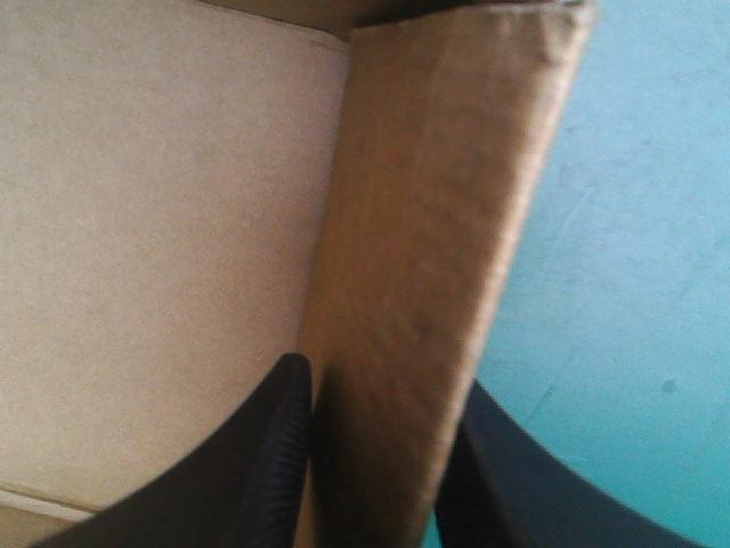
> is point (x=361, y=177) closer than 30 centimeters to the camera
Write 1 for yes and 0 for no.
1
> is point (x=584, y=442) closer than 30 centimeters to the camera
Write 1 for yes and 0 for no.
1
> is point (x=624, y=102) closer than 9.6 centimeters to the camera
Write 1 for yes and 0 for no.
0
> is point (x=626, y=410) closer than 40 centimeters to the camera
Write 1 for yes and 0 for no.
1
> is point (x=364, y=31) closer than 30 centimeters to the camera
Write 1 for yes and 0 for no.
1
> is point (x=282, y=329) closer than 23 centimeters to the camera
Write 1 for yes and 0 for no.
1
